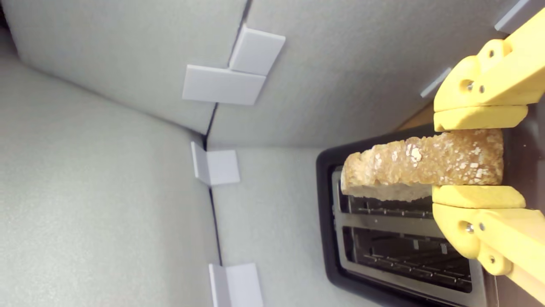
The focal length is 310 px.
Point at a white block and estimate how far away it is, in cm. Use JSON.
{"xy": [214, 84], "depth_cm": 49.2}
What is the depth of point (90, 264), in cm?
34.0
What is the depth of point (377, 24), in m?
0.443
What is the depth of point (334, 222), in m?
0.527
